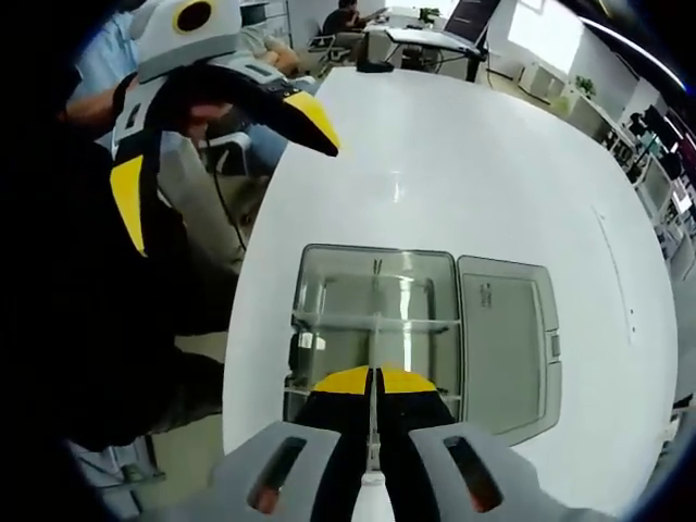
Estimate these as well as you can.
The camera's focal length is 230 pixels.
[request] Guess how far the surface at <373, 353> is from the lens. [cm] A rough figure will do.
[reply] About 18 centimetres from the camera.
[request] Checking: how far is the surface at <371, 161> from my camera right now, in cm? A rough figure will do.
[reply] I'd estimate 28 centimetres.
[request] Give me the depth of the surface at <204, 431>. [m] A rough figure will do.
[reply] 0.63 metres or so.
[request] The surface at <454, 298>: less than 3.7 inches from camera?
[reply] nope
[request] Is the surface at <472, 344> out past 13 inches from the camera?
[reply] nope
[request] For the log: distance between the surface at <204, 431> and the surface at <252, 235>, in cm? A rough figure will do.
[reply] About 106 centimetres.
